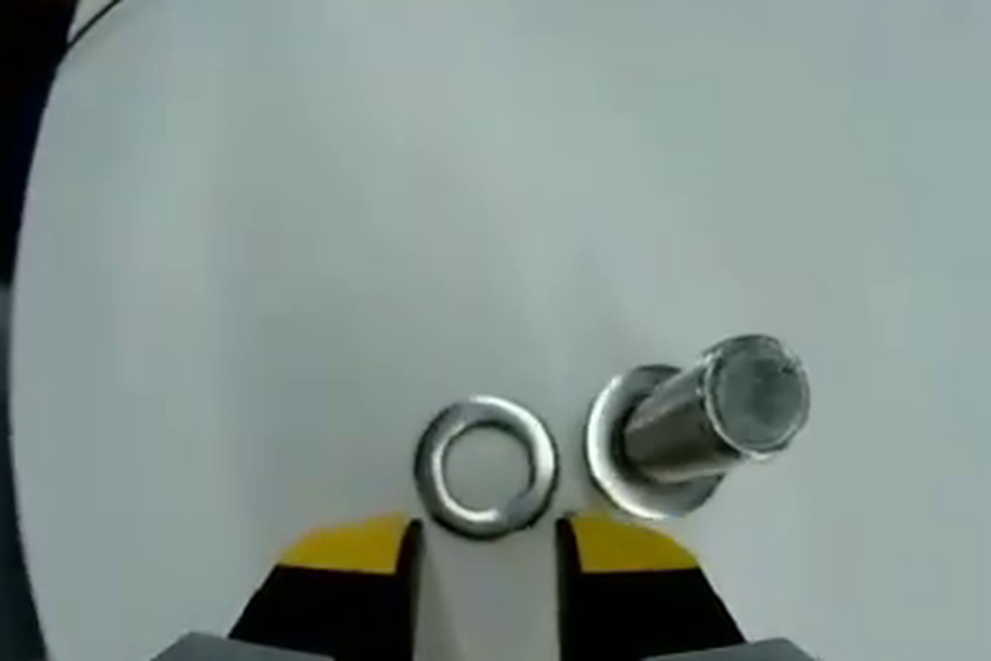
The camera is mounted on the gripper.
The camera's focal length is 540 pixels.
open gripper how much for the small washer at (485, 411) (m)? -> Around 0.035 m, I'd say.
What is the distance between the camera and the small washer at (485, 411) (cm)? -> That's 13.6 cm.
